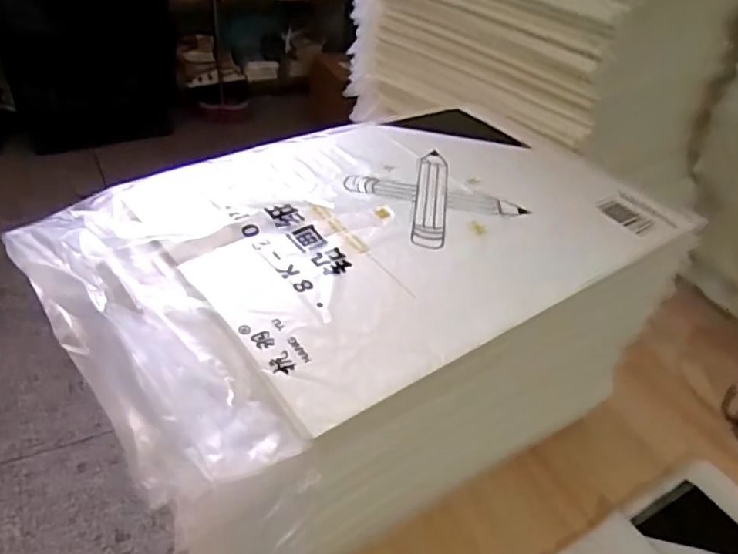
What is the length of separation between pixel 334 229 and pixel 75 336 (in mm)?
183

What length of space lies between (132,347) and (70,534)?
123.6cm

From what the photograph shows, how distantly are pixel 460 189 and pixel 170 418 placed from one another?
0.300m

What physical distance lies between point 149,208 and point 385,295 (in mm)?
187

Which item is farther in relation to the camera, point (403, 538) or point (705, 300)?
point (705, 300)

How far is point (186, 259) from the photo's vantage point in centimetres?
38.8

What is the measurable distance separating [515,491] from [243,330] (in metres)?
0.384

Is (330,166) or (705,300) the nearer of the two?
(330,166)

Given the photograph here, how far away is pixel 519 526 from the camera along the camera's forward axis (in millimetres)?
571

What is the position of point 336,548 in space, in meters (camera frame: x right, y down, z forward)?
(-0.026, 0.216, 0.461)

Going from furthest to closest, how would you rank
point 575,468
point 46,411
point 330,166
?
point 46,411
point 575,468
point 330,166

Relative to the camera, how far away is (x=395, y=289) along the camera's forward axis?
0.388 m

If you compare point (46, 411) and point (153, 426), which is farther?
point (46, 411)

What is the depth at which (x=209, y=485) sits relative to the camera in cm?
29.3

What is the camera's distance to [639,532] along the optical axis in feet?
1.851

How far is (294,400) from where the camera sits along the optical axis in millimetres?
322

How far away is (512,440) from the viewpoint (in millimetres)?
555

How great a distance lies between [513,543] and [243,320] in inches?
14.53

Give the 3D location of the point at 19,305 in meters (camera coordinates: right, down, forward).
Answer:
(-1.077, 0.090, 1.832)

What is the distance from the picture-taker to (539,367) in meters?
0.482

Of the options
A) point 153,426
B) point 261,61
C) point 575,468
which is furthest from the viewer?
point 261,61

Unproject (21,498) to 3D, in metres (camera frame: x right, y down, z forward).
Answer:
(-0.799, 0.508, 1.326)

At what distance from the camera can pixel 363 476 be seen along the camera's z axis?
0.403m
